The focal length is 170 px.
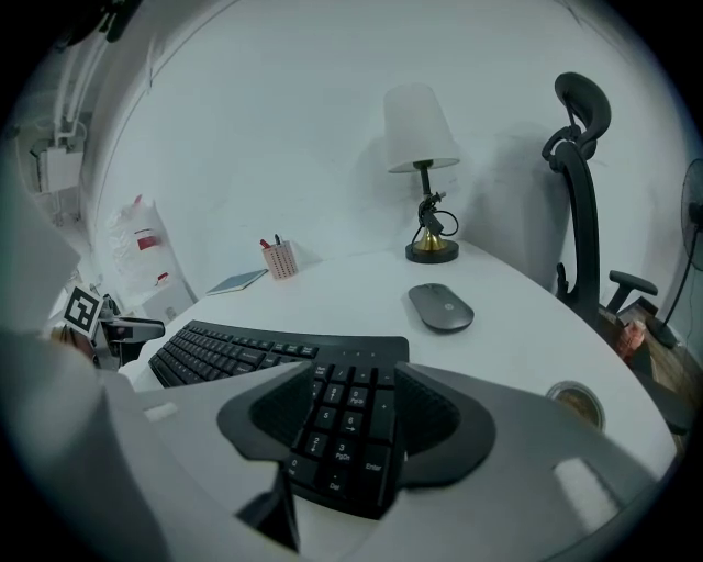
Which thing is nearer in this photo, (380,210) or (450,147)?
(450,147)

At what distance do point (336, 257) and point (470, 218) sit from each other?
0.44 meters

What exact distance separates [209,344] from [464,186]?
0.68 m

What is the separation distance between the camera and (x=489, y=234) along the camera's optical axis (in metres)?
0.43

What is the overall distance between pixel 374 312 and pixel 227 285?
1.766 ft

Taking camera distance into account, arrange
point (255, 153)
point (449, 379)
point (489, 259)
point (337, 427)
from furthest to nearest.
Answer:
point (255, 153) → point (489, 259) → point (337, 427) → point (449, 379)

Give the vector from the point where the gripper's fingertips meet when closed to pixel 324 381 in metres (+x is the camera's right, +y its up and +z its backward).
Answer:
(-0.015, -0.035, -0.021)

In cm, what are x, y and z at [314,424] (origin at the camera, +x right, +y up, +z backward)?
(-2.6, -10.4, -9.5)

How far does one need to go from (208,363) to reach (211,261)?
2.195ft

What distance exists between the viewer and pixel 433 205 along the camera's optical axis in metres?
0.33

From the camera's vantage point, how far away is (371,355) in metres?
0.14

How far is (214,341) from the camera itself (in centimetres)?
20.0

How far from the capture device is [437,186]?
401mm

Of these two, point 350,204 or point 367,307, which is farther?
point 350,204

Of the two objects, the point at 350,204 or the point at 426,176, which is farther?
the point at 350,204

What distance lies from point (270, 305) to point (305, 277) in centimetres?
13.4

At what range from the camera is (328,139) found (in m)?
0.39

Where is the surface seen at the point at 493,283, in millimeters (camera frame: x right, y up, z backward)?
(239, -8, -227)

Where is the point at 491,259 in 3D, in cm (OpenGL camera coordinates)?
(31.0, 4.3, -30.0)

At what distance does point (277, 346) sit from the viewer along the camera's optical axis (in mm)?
175

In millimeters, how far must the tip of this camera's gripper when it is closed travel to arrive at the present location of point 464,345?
133

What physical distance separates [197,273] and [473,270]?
43.20 inches

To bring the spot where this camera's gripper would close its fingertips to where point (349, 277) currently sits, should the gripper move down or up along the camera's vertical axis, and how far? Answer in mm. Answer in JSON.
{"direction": "up", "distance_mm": 58}

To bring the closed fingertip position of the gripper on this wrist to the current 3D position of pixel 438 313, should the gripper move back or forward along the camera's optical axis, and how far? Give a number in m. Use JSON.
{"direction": "forward", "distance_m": 0.070}

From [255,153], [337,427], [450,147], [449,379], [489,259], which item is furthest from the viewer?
[255,153]

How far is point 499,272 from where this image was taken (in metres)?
0.25

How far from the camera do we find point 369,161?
402 millimetres
